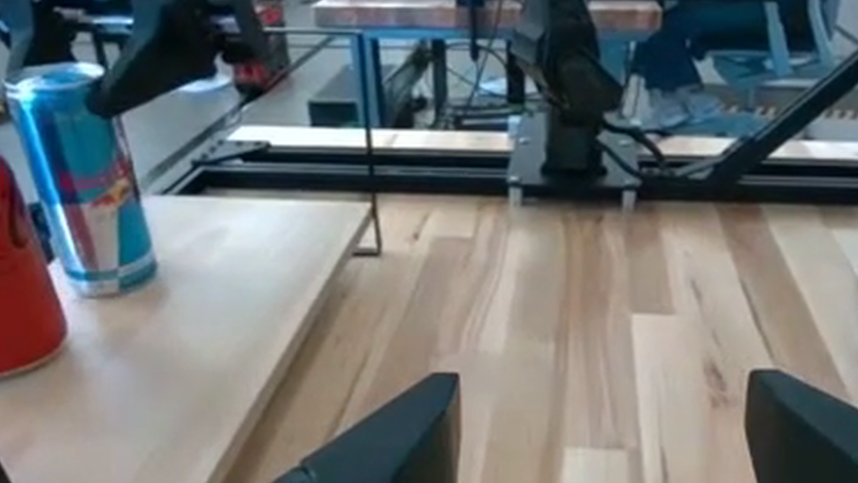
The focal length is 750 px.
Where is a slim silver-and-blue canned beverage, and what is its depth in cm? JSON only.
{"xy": [74, 146], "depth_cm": 43.3}
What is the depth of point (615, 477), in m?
0.40
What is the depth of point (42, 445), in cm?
35.3
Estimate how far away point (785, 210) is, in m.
0.70
